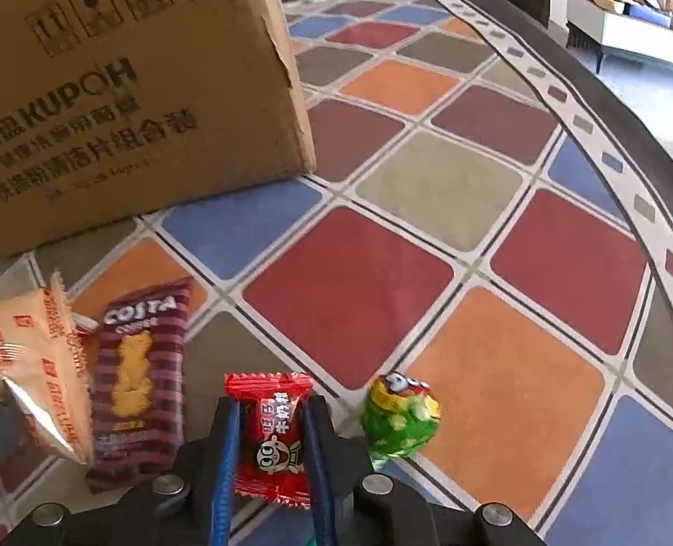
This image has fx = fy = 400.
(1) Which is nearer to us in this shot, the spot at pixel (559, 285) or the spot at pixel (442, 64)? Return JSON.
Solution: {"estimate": "spot at pixel (559, 285)"}
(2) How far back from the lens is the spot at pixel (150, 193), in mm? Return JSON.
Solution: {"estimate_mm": 195}
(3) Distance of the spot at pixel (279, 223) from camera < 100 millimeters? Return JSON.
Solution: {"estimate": false}
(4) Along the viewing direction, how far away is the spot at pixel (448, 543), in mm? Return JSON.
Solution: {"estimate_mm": 63}
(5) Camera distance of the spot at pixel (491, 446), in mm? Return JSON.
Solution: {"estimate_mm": 118}
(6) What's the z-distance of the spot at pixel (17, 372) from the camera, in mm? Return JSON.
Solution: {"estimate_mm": 80}
